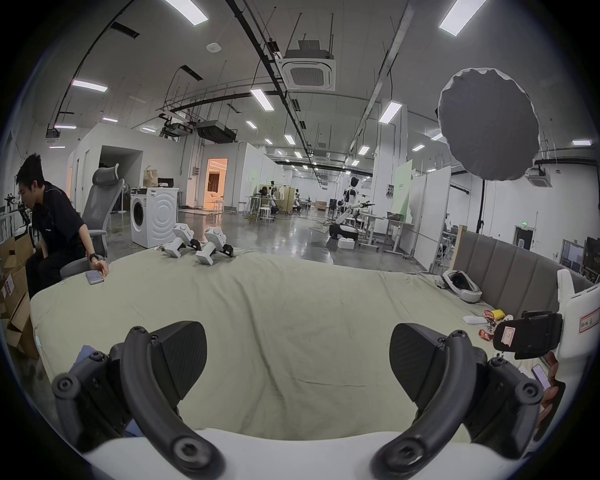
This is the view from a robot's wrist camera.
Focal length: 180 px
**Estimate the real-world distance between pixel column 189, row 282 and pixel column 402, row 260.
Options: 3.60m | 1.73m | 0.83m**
3.60m

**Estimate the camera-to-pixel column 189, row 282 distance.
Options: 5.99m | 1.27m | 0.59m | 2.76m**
0.59m

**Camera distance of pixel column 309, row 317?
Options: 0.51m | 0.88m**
0.51m

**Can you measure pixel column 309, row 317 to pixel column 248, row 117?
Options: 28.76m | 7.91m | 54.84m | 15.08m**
7.91m

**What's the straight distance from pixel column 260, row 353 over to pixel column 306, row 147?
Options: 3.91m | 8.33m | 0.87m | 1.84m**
8.33m

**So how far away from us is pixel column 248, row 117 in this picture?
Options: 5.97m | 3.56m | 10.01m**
5.97m

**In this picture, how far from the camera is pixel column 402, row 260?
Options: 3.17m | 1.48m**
3.17m

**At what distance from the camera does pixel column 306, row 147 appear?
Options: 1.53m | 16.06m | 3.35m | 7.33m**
7.33m

